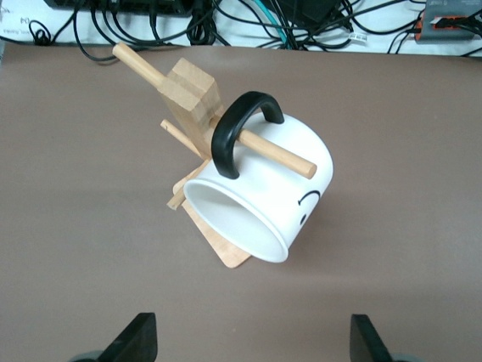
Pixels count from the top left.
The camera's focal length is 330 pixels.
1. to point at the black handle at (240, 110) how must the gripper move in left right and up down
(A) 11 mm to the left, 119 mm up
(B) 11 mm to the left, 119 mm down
(A)
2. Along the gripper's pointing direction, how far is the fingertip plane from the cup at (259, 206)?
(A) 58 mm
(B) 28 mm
(A)
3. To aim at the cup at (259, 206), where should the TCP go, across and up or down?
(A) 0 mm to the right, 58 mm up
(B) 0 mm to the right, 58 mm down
(A)
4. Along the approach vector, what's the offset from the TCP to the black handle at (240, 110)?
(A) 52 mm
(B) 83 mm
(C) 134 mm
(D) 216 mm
(A)
